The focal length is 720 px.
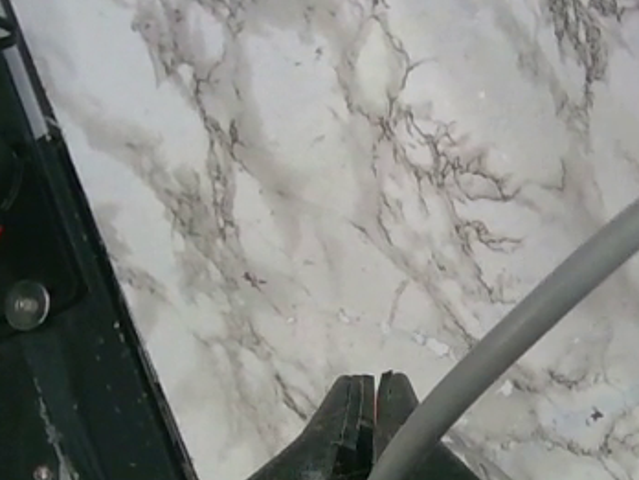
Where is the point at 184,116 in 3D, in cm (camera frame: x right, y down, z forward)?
(-8.0, -7.3, 45.4)

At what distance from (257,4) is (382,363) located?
229 millimetres

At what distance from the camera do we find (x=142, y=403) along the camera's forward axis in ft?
1.386

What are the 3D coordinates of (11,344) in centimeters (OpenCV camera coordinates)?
(-18.5, 6.4, 45.8)

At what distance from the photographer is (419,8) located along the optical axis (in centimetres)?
41.7

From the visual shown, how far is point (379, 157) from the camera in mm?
407

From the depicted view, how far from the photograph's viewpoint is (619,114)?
0.368 metres

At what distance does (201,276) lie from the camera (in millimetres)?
429

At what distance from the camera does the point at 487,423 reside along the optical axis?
0.358 meters

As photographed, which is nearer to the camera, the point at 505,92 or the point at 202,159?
the point at 505,92

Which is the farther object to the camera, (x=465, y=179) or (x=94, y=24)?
(x=94, y=24)

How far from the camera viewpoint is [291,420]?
393 mm

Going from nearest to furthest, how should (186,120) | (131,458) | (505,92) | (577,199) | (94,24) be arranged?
(577,199) < (505,92) < (131,458) < (186,120) < (94,24)

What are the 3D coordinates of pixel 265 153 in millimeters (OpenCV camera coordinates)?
(-30, -50, 431)

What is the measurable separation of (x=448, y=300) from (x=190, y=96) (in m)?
0.203

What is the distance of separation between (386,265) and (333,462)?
0.304m

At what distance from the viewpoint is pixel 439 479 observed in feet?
0.275

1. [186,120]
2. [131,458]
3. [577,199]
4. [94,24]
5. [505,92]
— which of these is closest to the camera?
[577,199]

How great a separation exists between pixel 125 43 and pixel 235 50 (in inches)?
3.01

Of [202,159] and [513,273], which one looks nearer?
[513,273]

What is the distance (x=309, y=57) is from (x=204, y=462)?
239mm

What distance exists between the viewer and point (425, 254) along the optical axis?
15.24 inches

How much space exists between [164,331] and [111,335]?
0.034 metres
